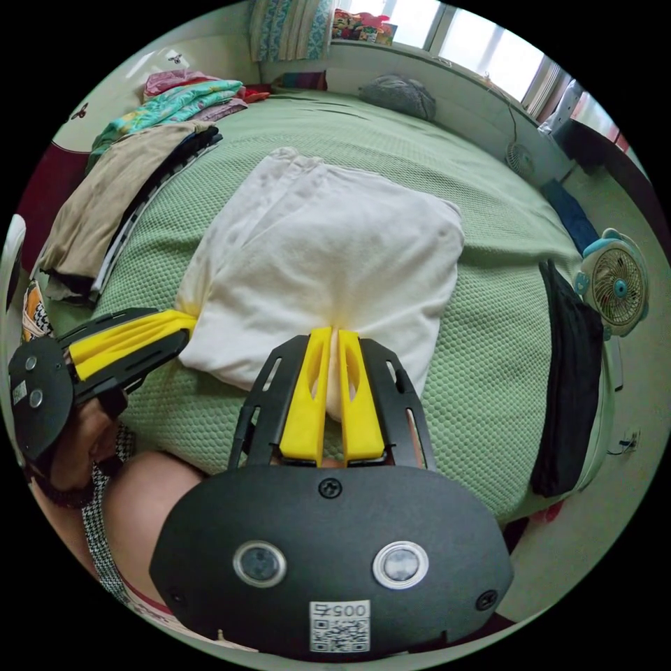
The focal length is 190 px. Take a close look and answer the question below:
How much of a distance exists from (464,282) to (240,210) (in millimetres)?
257

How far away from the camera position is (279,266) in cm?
15.0

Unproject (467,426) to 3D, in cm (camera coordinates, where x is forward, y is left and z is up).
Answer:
(14.2, -11.7, -7.8)

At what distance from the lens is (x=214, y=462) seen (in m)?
0.123

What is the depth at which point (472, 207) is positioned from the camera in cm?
24.1

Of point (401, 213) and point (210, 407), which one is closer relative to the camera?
point (210, 407)

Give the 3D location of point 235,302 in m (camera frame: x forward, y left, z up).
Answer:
(0.146, 0.083, 0.030)

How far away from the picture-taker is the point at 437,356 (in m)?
0.160

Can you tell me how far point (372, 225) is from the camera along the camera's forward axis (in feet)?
0.542

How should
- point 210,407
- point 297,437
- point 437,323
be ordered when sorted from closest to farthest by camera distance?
point 297,437 < point 210,407 < point 437,323

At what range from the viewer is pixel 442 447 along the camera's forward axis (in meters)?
0.134

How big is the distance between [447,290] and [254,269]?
6.87 inches

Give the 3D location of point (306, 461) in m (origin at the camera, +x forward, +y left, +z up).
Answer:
(0.059, 0.010, -0.042)

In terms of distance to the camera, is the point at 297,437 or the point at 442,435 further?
the point at 442,435

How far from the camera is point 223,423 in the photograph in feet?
0.422

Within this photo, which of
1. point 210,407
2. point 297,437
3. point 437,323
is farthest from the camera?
point 437,323

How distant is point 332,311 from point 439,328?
101mm

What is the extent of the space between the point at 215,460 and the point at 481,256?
1.141 ft

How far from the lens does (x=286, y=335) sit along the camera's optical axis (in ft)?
0.483

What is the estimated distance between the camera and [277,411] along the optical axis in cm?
7.1

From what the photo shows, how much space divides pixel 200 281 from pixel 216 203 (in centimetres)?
11.0

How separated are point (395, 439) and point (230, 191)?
29.0 cm
